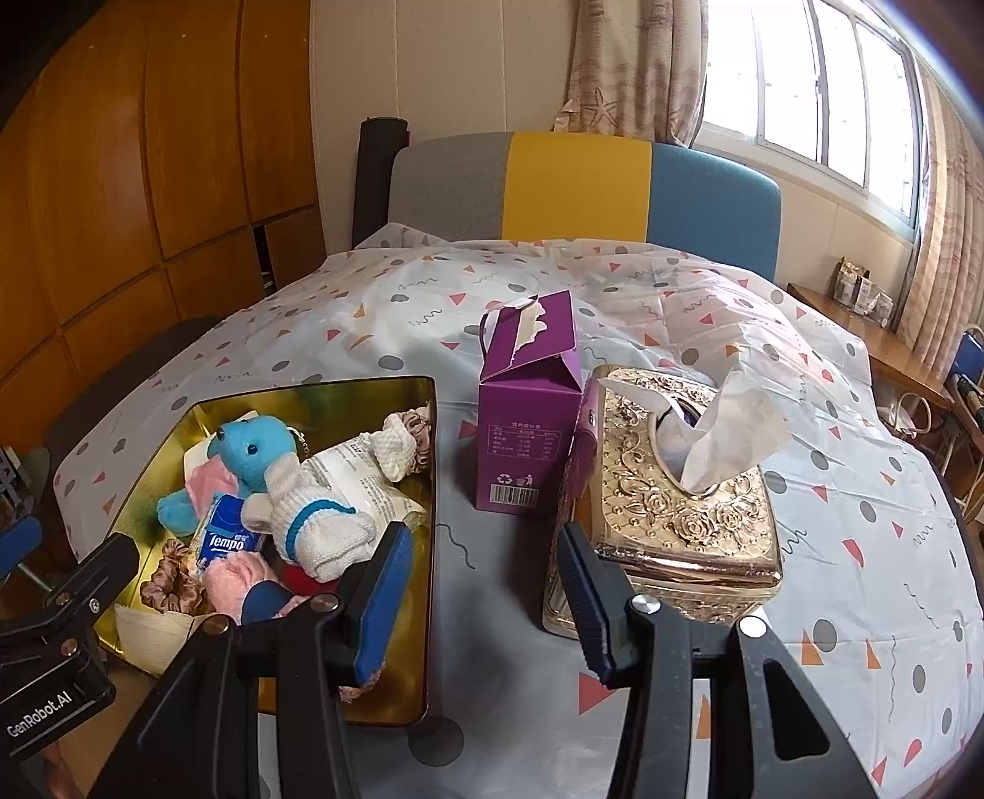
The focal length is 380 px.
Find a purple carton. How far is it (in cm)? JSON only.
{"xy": [529, 423], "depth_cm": 22.2}
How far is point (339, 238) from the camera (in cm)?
137.8
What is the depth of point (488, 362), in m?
0.221
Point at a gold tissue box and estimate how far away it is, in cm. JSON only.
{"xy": [681, 498], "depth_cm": 16.2}
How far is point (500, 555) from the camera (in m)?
0.253
